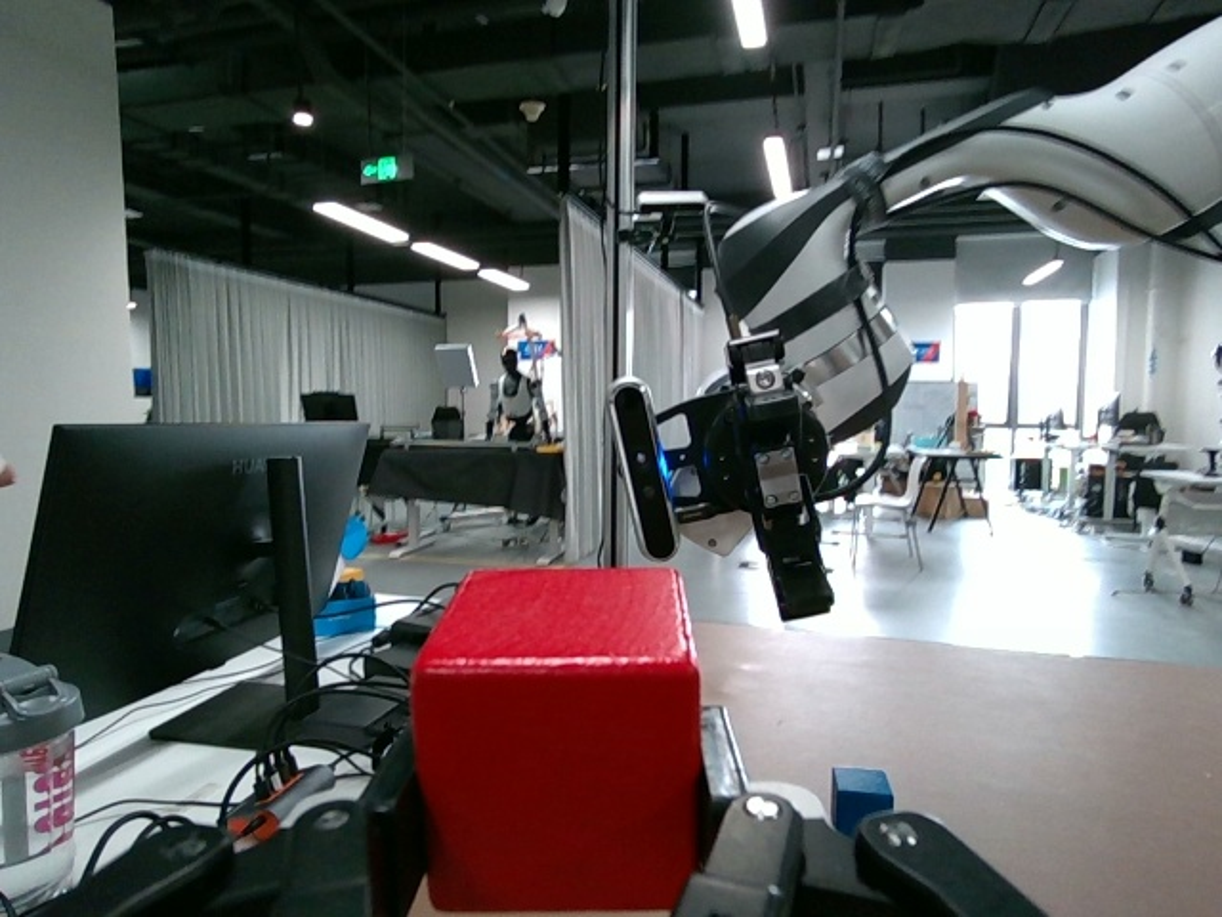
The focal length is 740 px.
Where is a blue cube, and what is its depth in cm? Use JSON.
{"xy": [862, 797], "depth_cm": 63.3}
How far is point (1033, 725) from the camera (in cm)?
92.9
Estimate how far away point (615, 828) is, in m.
0.128
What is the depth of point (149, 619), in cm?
80.9
